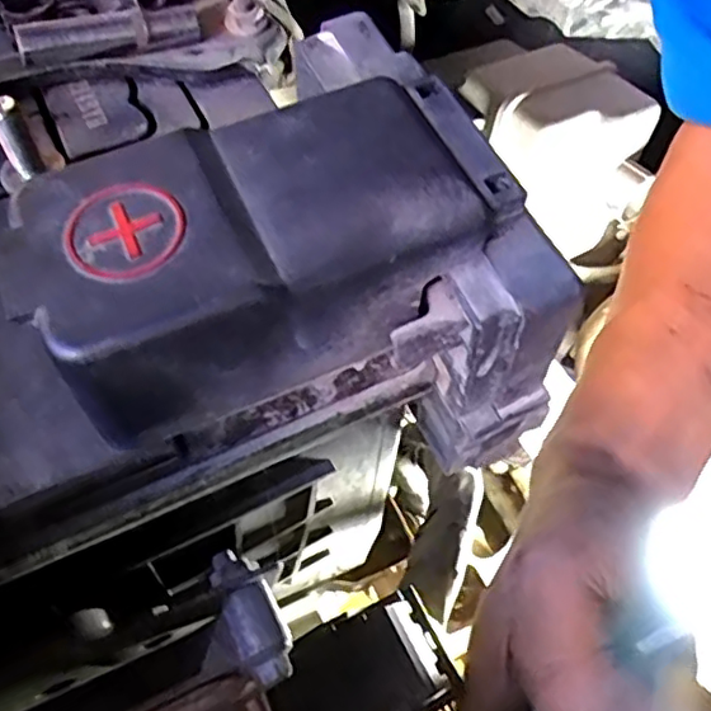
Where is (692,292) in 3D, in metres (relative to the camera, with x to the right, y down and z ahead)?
(0.134, -0.025, 0.292)

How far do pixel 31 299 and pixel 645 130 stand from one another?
480 mm

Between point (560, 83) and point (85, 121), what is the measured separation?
0.370 metres

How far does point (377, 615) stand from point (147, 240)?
13.0cm

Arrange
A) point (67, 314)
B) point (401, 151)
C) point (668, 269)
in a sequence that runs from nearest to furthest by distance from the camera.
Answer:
point (67, 314) → point (401, 151) → point (668, 269)

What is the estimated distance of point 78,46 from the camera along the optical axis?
19.4 centimetres

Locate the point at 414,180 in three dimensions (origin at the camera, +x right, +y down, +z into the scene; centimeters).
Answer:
(1.1, -3.3, 13.5)

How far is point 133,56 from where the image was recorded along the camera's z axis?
20.2 cm

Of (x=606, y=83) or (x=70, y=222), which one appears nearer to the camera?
(x=70, y=222)

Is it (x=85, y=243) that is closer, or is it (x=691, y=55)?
(x=85, y=243)

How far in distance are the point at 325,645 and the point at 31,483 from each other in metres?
0.097

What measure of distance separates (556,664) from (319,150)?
0.444 feet

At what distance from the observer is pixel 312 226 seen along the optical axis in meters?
0.130

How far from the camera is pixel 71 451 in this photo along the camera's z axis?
0.144 m

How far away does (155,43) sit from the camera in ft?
0.666

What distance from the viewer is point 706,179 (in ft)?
1.016

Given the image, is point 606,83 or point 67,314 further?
point 606,83

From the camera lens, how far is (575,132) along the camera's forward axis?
0.470 metres

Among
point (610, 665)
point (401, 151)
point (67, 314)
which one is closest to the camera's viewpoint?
point (67, 314)

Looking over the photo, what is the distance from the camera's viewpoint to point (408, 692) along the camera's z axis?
0.195 meters

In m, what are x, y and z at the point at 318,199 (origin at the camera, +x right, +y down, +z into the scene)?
(-0.007, -0.029, 0.133)

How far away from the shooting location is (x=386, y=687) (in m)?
0.195

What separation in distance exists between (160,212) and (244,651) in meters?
0.096
